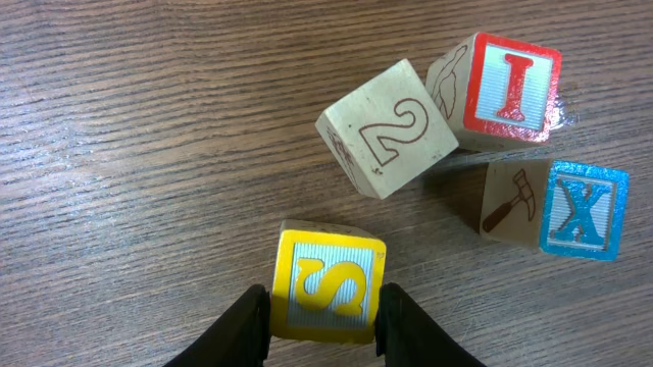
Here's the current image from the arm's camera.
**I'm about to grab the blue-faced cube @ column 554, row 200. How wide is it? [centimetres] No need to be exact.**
Something like 3 centimetres.

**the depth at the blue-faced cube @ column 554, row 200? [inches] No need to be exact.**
4 inches.

